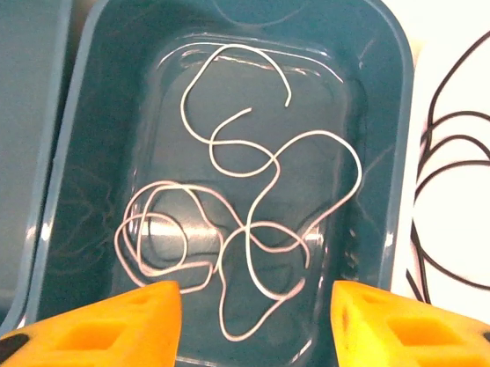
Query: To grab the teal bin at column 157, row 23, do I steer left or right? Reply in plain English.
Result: Confirmed: left.
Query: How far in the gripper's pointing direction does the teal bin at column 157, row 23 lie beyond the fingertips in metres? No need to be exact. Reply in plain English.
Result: The teal bin at column 157, row 23: 0.15 meters.
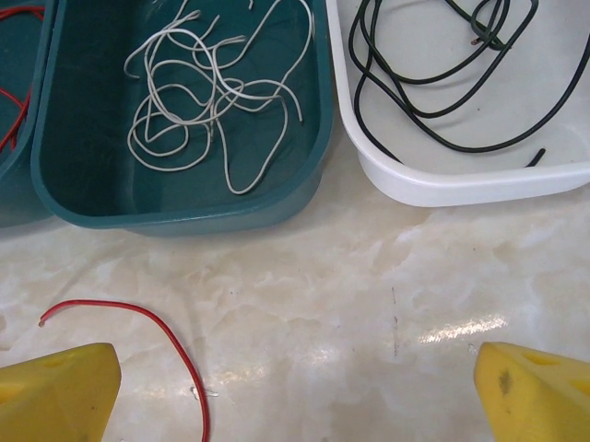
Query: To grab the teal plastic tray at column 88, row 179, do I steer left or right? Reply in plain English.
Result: Confirmed: left.
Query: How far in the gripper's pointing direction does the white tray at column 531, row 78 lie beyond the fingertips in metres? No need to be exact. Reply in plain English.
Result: The white tray at column 531, row 78: 0.18 meters.
